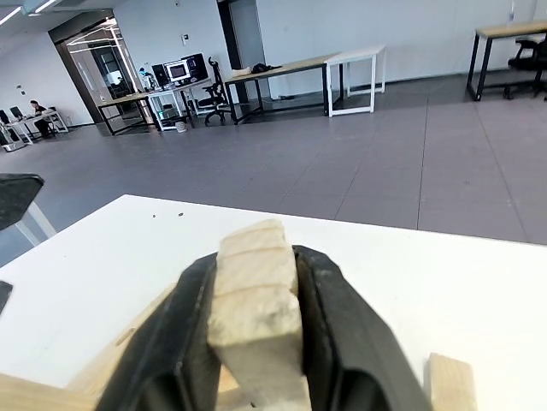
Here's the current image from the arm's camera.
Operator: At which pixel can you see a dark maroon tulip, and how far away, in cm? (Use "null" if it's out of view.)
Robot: null
Operator: Distance of the leg seen at x=257, y=325 from the lens? Answer in cm. (Use "null" if it's out of view.)
Robot: Roughly 6.1cm
